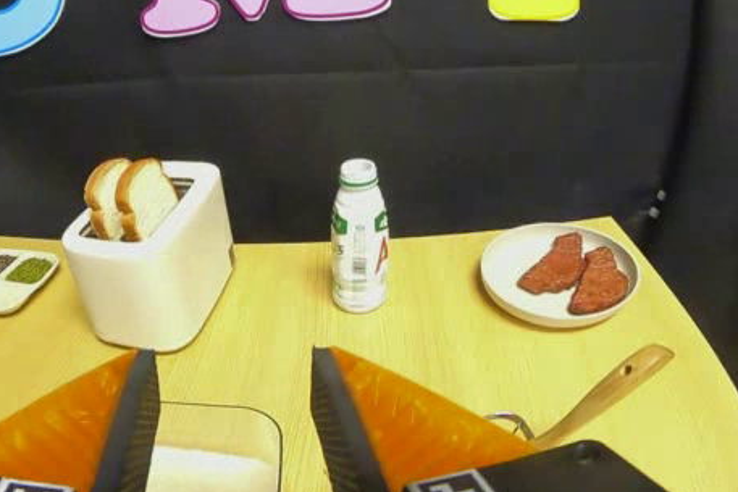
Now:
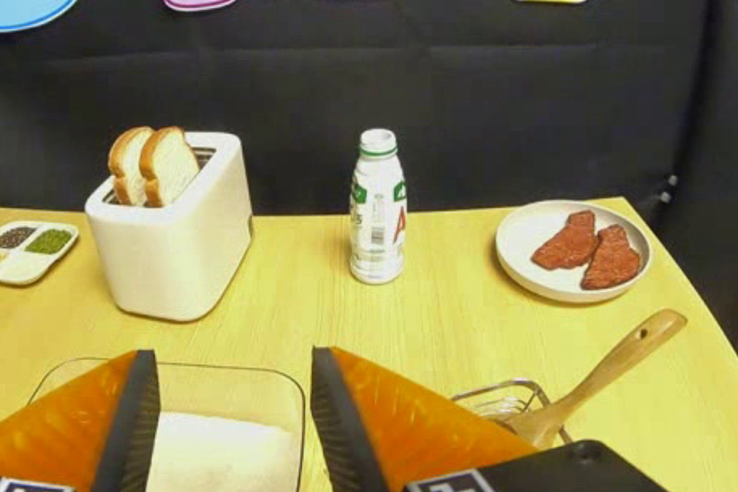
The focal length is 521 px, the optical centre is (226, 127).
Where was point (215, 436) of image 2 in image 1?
[196, 468]
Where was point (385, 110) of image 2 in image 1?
[366, 134]
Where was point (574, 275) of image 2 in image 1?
[560, 299]
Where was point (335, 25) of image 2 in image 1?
[315, 49]
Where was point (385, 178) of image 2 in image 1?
[366, 208]
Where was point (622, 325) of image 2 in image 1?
[609, 353]
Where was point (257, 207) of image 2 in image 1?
[238, 235]
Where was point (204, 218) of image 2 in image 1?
[183, 248]
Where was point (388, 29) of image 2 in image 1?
[369, 53]
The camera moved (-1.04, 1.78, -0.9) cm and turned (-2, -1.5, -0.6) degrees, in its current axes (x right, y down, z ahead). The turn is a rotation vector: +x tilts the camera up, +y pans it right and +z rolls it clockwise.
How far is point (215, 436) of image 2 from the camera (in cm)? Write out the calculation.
In image 1: (196, 468)
Lens distortion: too large to triangulate
Depth ≈ 36.6 cm
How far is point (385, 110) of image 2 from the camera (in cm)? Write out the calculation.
In image 1: (366, 134)
Lens distortion: small
Corrected for the turn = (366, 134) rotated by (2, 1.5, 0.6) degrees = (381, 117)
Shift in y = 117 − 110 = 7 px, too small to triangulate
Depth ≈ 77.9 cm
